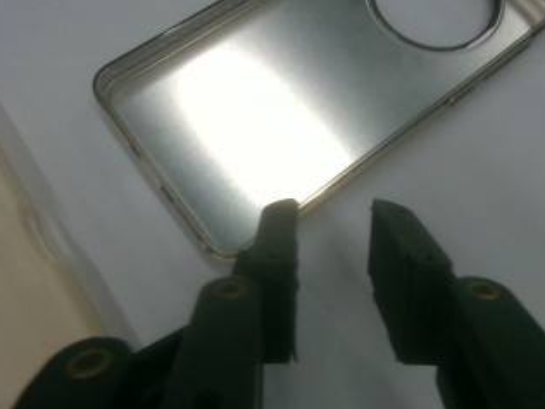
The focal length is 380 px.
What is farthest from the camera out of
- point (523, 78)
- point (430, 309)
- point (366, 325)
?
point (523, 78)

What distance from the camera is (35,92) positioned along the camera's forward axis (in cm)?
13.6

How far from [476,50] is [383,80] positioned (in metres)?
0.042

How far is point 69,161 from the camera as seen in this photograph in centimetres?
13.0

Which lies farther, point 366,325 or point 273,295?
point 366,325

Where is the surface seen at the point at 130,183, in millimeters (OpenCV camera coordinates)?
(-47, -7, 128)

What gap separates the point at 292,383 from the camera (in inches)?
4.44

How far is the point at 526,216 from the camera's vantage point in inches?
4.96

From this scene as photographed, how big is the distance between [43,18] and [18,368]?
0.120 metres

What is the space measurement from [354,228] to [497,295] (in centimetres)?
6.3

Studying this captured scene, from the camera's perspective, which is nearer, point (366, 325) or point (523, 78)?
point (366, 325)

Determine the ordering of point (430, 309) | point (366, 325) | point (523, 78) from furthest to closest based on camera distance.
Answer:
point (523, 78) → point (366, 325) → point (430, 309)

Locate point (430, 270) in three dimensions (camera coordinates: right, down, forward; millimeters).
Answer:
(30, 12, 68)

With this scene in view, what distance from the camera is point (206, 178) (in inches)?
5.07

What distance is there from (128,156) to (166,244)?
0.034 m

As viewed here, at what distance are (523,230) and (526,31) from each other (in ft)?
0.275

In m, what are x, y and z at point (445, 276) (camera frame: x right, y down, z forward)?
(0.033, 0.014, 0.068)

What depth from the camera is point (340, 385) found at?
11.3cm

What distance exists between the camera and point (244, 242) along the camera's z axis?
123 mm

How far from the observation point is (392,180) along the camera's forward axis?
129mm

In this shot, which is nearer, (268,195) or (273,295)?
(273,295)

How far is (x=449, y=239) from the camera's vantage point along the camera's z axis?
4.88 inches

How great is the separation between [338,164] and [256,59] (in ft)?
0.167
